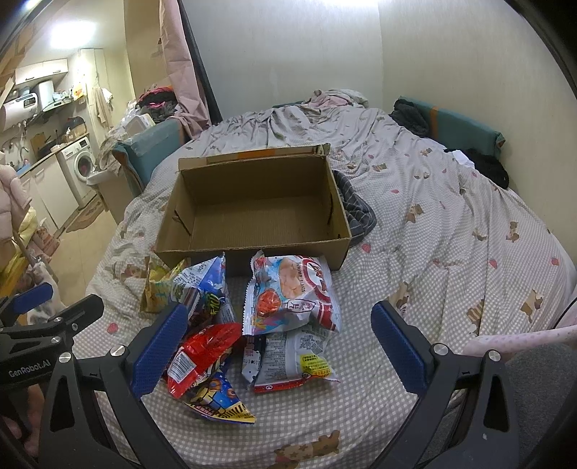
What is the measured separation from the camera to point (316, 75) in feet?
4.413

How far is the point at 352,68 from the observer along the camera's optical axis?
130.2 centimetres

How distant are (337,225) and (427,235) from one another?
19.4 centimetres

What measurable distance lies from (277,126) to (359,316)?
1.150 meters

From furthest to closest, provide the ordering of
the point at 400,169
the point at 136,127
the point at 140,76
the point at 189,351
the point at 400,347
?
the point at 140,76, the point at 136,127, the point at 400,169, the point at 189,351, the point at 400,347

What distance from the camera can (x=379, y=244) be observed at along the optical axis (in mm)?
372

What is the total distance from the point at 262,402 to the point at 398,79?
1.943 metres

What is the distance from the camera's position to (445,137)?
2.901 ft

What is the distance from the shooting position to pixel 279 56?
1.231m

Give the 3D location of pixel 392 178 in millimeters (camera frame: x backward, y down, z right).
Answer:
(-532, -166, 306)

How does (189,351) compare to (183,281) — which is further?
(183,281)

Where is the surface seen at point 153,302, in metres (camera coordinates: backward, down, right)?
(-0.259, 0.086, -0.173)

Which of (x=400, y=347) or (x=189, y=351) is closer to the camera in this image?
(x=400, y=347)

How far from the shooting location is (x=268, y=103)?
1.467m

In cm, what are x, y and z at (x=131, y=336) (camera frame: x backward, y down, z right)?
(-26.4, 14.9, -23.0)

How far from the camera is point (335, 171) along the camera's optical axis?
46.9 centimetres

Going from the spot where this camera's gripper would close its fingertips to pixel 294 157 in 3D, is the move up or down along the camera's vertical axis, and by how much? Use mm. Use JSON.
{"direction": "up", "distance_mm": 183}

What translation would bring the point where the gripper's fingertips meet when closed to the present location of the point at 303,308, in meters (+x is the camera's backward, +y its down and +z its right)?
(-0.082, 0.032, 0.022)

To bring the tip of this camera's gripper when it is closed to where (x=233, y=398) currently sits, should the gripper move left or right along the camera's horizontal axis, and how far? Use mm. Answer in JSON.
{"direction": "left", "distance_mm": 46}

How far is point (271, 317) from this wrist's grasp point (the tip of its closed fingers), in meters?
0.087

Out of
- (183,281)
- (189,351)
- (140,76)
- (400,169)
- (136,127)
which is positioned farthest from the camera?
(140,76)

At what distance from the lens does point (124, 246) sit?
44.2 cm

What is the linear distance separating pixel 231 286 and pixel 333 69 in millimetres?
1780

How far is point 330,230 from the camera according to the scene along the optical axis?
38.4 cm

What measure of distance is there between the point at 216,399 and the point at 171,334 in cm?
13.9

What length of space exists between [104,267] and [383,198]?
67.0 centimetres
